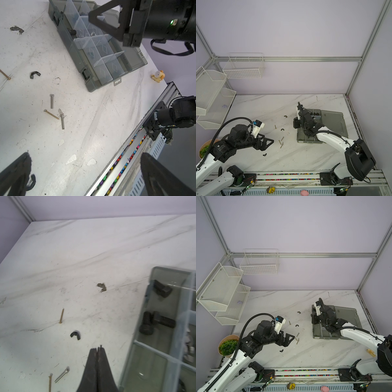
With respect to the fingers, the organizer box at (77, 56) is located on the left.
For the fingers to line up with the brass screw at (51, 114), the hand should shift nine centimetres left.
With respect to the fingers, the silver screw at (62, 122) is located on the left.
The forward offset of the organizer box at (77, 56) from the gripper's fingertips along the gripper's pointing direction is twenty-eight centimetres.
Lining the jaws up with the tiny black wing nut at (31, 182) requires a translation of eleven centimetres left and sixteen centimetres down.
